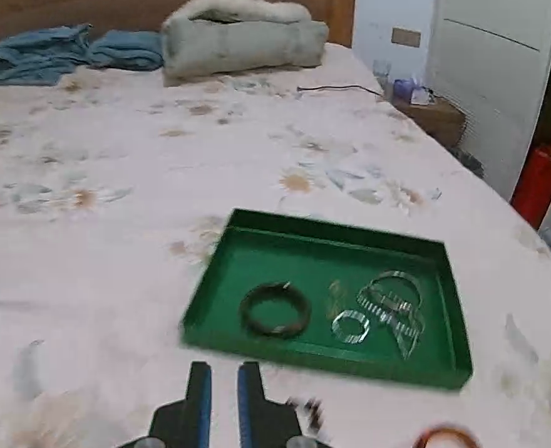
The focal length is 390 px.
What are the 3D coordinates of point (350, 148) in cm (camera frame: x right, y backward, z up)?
(16.5, -82.0, 16.6)

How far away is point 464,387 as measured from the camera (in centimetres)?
34.6

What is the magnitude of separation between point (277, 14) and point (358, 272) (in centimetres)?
105.5

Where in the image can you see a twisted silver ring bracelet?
[349,329]

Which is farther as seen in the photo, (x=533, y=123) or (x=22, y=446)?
(x=533, y=123)

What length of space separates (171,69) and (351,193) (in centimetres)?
77.1

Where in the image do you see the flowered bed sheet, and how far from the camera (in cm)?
(41, 256), 45.3 cm

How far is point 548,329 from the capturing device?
414mm

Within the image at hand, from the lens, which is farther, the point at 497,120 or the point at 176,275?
the point at 497,120

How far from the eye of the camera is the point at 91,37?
3.828 ft

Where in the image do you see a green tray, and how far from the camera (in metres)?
[454, 343], 0.387 metres

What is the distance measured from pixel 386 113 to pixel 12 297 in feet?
3.36

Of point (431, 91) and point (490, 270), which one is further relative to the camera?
point (431, 91)

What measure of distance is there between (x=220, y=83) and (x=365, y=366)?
1.01 m

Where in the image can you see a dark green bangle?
[275,311]

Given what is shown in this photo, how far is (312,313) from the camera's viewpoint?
42.2cm

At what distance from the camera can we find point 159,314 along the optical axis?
15.56 inches

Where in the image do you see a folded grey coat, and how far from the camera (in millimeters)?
[242,36], 1115 millimeters

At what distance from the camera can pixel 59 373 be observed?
313 millimetres

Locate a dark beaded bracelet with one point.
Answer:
(307,409)

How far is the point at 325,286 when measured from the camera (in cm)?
45.9

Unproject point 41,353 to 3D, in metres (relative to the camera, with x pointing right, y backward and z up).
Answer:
(-0.242, -0.329, -0.130)

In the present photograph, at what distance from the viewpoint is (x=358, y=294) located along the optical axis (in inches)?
17.68
